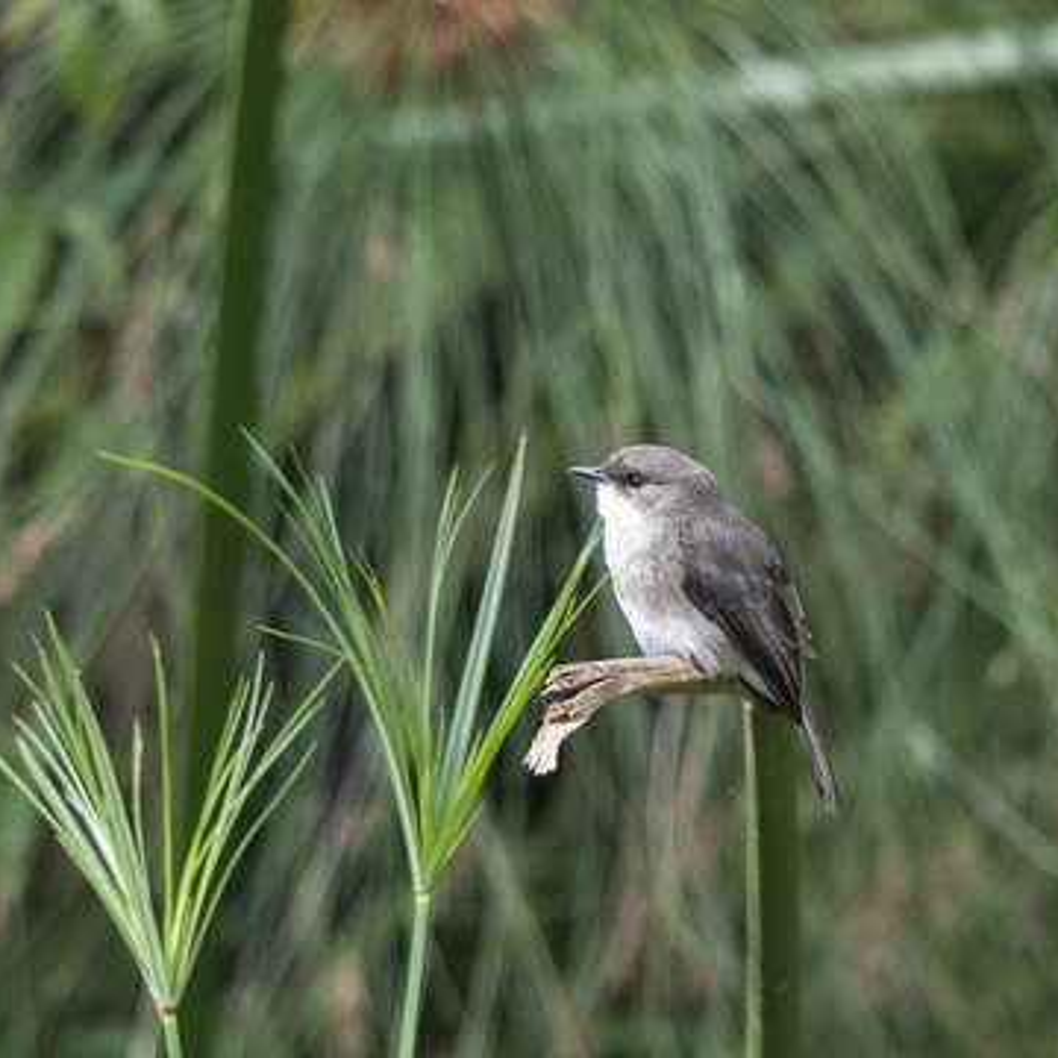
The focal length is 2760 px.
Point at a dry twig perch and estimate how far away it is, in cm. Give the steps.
Position in the image: (603, 689)
Opposite edges: (542, 721), (742, 683)
Size in pixels = √((742 - 542)² + (721 - 683)²) = 204 px
Physical size ≈ 5.4 cm
Distance = focal length × physical size / size in pixels = 2760 × 5.4 / 204 = 73.1 cm
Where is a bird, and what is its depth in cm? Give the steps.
Position in the image: (706, 583)
Opposite edges: (612, 454), (836, 809)
Size in pixels = √((836 - 612)² + (809 - 454)²) = 420 px
Physical size ≈ 14.0 cm
Distance = focal length × physical size / size in pixels = 2760 × 14.0 / 420 = 92.0 cm
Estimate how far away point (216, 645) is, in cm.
98.2
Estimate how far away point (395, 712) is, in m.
0.724
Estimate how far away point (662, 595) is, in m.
0.949
